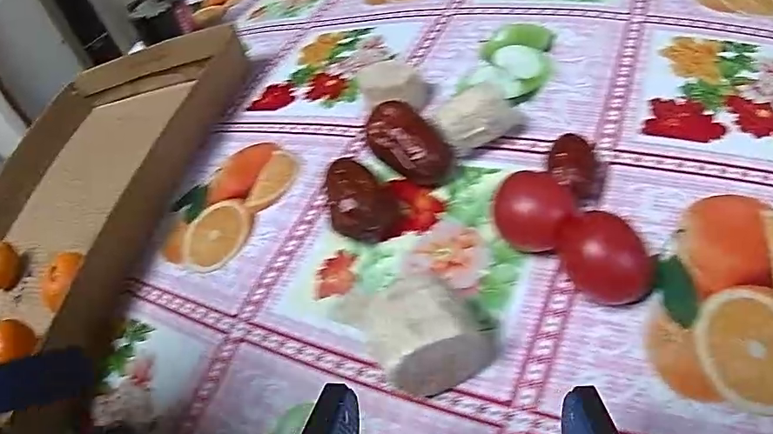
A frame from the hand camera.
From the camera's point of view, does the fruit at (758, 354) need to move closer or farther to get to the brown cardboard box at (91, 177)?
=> farther
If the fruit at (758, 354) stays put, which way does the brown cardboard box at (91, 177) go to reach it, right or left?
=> right
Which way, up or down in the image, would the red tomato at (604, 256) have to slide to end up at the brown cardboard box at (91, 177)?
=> up
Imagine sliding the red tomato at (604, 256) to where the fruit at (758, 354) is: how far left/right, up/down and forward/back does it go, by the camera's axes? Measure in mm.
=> right 53 / down 33 / back 11
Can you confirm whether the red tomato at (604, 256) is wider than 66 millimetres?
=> Nope
